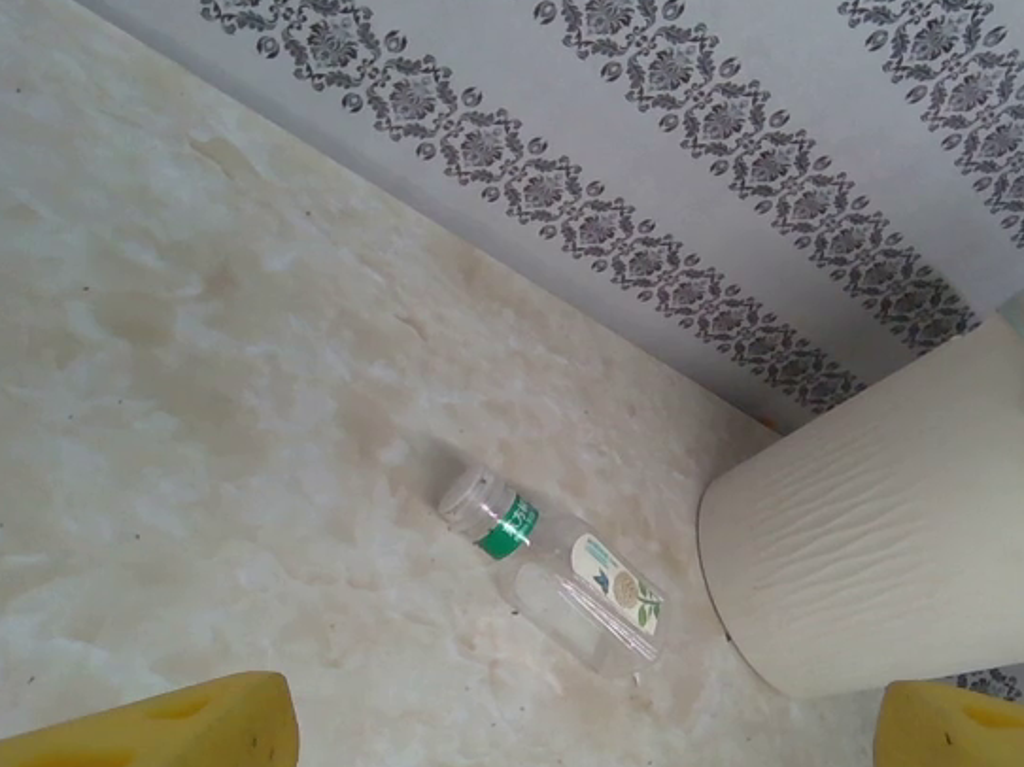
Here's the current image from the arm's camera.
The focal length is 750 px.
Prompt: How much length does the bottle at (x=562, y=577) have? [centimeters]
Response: It's about 16.6 centimeters long.

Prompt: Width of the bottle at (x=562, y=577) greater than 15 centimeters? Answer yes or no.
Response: no

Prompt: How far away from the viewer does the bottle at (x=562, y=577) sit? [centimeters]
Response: The bottle at (x=562, y=577) sits about 44.3 centimeters away.

